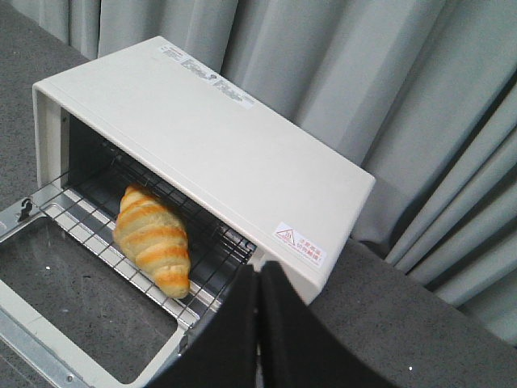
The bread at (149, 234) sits 43.6 cm from the camera.
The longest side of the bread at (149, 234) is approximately 11.2 cm.
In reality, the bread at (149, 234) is 6.8 cm wide.
